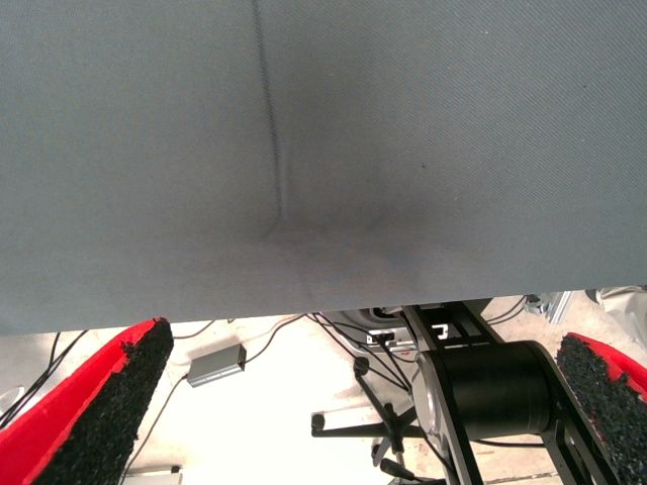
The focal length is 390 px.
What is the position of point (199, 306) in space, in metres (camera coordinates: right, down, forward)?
(-0.073, 0.034, 0.220)

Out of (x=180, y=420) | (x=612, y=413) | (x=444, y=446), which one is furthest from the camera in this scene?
(x=180, y=420)

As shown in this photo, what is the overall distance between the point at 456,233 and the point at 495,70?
0.081 meters

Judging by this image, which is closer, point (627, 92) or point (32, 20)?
point (32, 20)

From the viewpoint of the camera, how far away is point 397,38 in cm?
15.7

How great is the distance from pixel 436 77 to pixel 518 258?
113 millimetres

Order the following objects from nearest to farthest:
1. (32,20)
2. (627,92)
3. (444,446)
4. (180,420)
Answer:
(32,20)
(627,92)
(444,446)
(180,420)

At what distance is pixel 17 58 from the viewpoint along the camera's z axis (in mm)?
150

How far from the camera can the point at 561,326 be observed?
59.01 inches

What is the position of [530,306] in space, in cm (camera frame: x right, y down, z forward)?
(71.1, 21.3, 138.9)

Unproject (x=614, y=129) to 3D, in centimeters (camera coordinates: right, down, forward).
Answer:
(13.5, -5.6, 18.5)

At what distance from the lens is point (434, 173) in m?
0.190

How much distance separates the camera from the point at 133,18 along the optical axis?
146 mm

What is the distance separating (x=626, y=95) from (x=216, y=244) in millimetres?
205

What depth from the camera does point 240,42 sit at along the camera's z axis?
0.153m

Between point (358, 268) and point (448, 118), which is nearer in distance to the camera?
point (448, 118)

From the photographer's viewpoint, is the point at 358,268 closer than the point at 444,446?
Yes

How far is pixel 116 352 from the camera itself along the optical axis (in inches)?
2.99

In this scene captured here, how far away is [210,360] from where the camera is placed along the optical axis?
1421 mm

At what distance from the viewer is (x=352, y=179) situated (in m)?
0.188

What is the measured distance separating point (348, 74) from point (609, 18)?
0.109m

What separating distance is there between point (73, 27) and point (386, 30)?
119mm

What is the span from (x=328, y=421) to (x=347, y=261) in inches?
65.10
